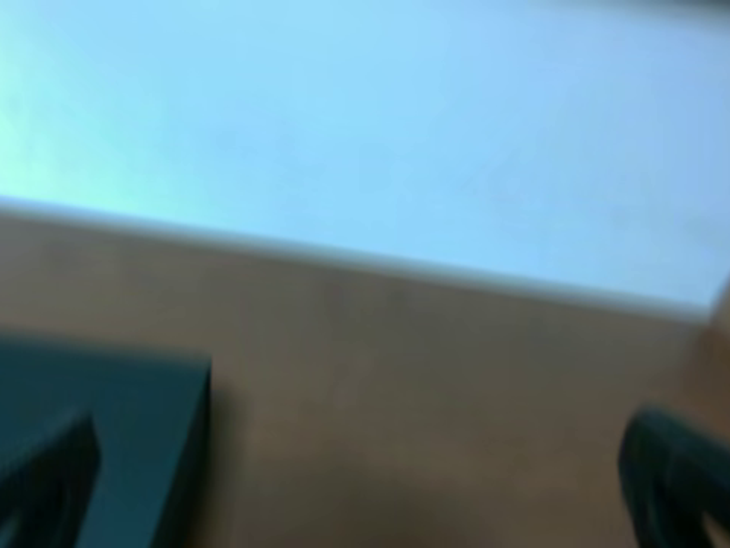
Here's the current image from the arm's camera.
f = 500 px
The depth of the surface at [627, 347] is 62.7 cm.
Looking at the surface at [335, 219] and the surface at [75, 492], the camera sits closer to the surface at [75, 492].
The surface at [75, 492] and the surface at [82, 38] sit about 61.6 cm from each other.
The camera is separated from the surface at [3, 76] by 55.6 cm.
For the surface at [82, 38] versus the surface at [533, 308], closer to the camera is the surface at [82, 38].
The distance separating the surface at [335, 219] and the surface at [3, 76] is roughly 43.8 cm.
